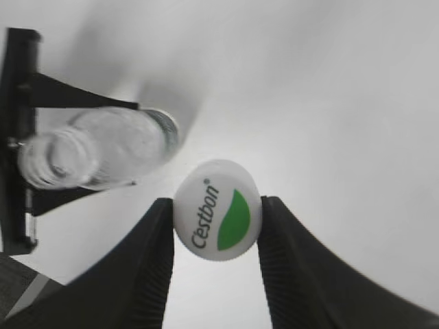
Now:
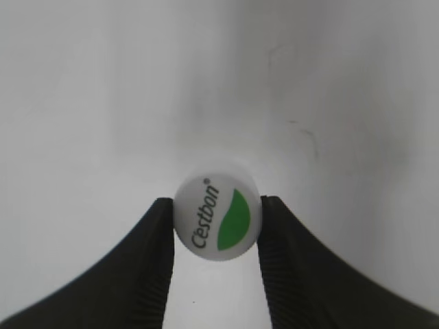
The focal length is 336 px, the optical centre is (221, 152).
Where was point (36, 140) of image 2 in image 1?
[330, 172]
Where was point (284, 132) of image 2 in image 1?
out of view
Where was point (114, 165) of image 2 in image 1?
[366, 204]
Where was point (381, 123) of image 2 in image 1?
out of view
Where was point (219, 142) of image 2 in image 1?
[430, 218]
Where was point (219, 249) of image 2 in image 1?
moved
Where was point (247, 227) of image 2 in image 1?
moved
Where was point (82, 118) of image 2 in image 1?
[363, 173]
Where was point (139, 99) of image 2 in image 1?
[400, 177]
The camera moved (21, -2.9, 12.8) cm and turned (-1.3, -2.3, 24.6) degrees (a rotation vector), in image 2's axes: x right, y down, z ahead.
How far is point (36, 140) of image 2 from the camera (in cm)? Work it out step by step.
Same point in image 1: (330, 172)
Lens distortion: small
Without the rotation = (330, 172) rotated by (1.3, 2.3, -24.6) degrees = (342, 114)
Disparity in x = 342 - 36 = 306 px
Pixels from centre = 342 - 221 = 121 px
Depth = (focal length * move right - pixels from centre * move ahead) / disparity = (336 * 21 - 121 * 12.8) / 306 = (7056 - 1548.8) / 306 = 5507.2 / 306 = 18.0 cm
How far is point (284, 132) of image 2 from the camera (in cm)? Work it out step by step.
Same point in image 1: out of view, so can't triangulate
Depth ≈ 16.9 cm
